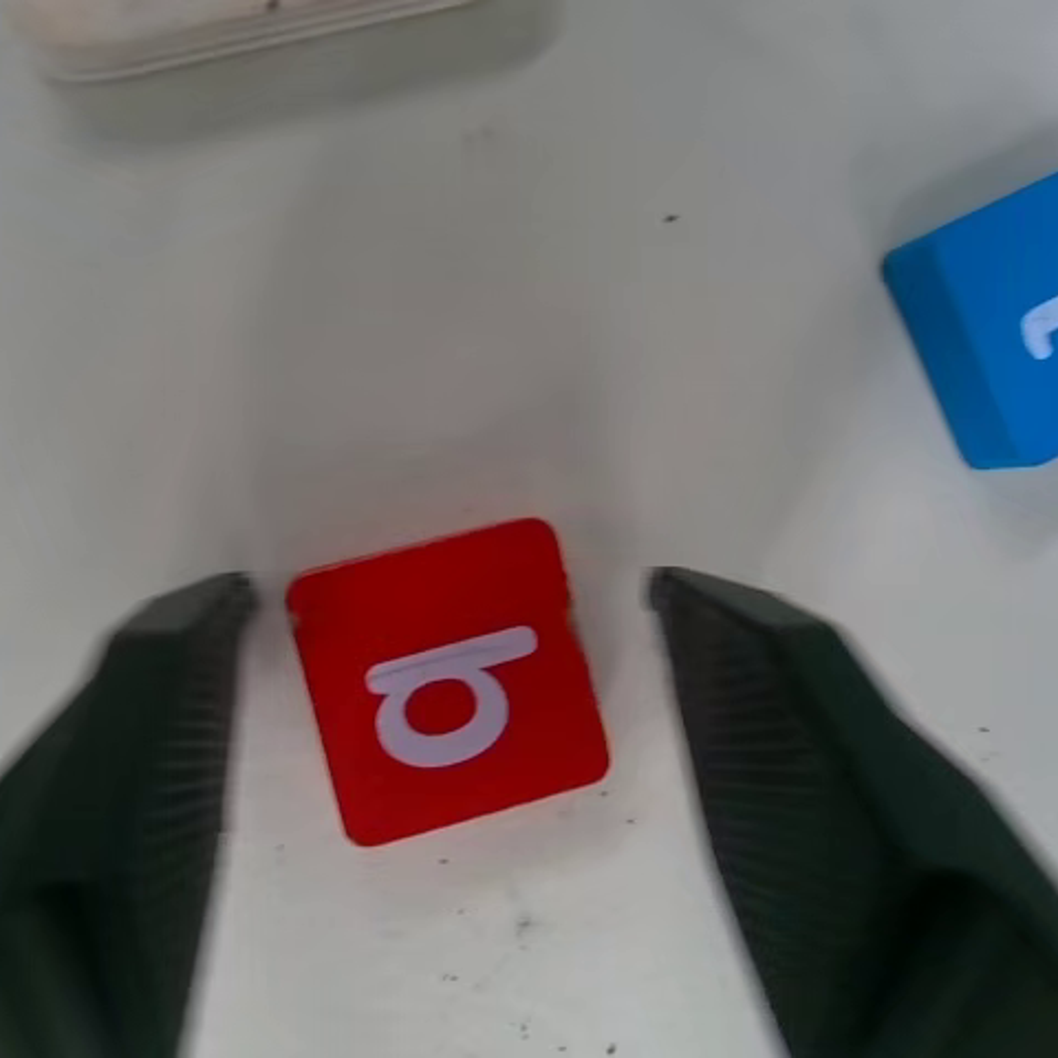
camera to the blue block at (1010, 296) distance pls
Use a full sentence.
Looking through the camera, the blue block at (1010, 296) is about 0.105 metres away.

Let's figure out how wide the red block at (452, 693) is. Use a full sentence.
A grasp on the red block at (452, 693) requires a jaw opening of about 0.031 metres.

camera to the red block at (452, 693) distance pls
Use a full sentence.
From the lens, the red block at (452, 693) is about 0.098 metres away.

